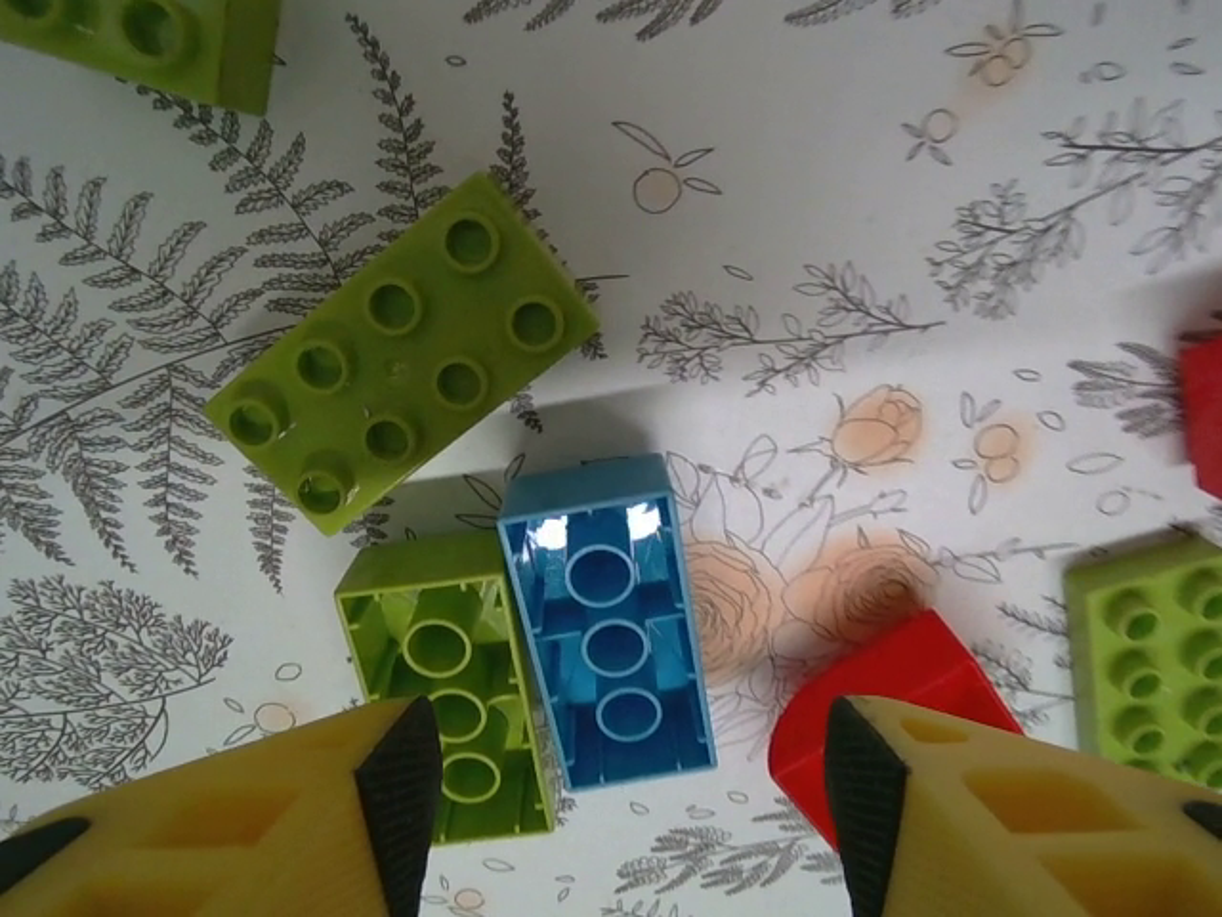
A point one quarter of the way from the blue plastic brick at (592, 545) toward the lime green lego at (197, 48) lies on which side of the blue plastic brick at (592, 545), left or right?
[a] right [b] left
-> [b] left
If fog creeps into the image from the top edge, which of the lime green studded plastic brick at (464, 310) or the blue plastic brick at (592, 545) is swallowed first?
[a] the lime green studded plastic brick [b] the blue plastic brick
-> [a] the lime green studded plastic brick
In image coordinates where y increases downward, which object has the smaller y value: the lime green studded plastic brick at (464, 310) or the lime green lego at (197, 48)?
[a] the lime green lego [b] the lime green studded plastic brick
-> [a] the lime green lego
